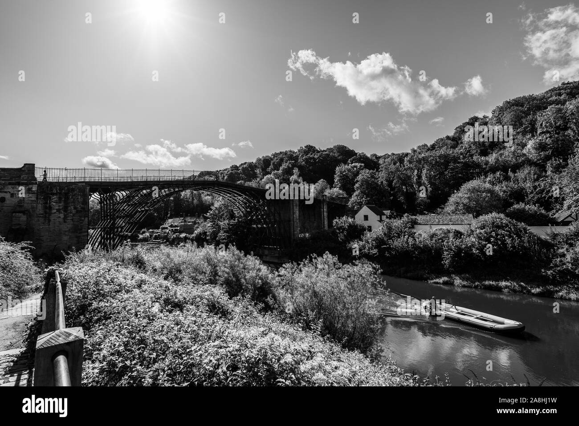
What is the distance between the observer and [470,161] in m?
48.2

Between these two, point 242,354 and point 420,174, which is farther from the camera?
point 420,174

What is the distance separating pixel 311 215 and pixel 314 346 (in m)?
34.7

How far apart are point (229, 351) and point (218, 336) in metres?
0.76

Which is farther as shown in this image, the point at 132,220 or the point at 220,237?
the point at 220,237

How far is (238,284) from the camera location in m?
13.5

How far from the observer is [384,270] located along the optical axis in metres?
29.3

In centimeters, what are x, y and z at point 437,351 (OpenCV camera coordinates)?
(670, 626, 1336)

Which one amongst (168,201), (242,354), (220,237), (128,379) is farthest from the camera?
(168,201)

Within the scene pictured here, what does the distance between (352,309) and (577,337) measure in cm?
1263

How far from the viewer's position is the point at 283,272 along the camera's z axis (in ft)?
44.6

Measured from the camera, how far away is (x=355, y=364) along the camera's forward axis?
7191 mm

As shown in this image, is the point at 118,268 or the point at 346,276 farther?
the point at 346,276

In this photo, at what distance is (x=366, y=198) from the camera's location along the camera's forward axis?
49.4m

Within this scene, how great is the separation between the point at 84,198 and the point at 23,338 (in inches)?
709

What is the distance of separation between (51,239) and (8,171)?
16.3 feet

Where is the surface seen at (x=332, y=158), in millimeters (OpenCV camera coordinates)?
(10172, -12781, 69188)

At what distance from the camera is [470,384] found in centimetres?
991

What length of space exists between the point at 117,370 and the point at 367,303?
1001 cm

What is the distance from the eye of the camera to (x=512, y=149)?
158ft

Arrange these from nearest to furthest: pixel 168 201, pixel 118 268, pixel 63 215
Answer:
pixel 118 268 → pixel 63 215 → pixel 168 201

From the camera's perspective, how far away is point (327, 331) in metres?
11.3

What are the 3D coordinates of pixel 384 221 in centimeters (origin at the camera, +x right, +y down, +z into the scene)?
(1042, 95, 3238)
